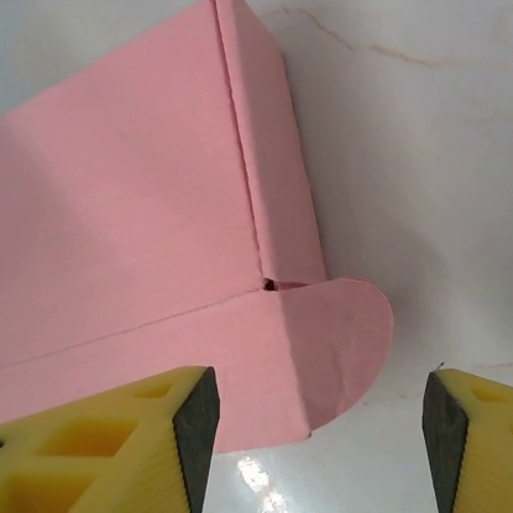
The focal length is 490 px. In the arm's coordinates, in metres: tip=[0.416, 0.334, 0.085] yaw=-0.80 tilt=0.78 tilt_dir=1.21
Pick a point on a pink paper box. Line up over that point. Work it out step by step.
Pink paper box: at (127, 215)
Going straight down, the gripper lands at: (403, 365)
Offset right in the picture ≈ -0.080 m
Offset up in the picture ≈ 0.047 m
Picture right, in the arm's axes = (cos(yaw), sin(yaw)) = (cos(-0.80), sin(-0.80)) = (0.697, -0.717)
Picture up, in the arm's axes = (-sin(yaw), cos(yaw)) = (0.717, 0.697)
Move = offset right × picture right + offset up × picture up = -0.080 × (0.697, -0.717) + 0.047 × (0.717, 0.697) = (-0.022, 0.090) m
Goal = tip + move = (0.416, 0.334) + (-0.022, 0.090) = (0.394, 0.424) m
Distance to move = √((-0.022)² + 0.090²) = 0.093 m
Already lined up (within 0.02 m)? 0.093 ≥ 0.02, so no
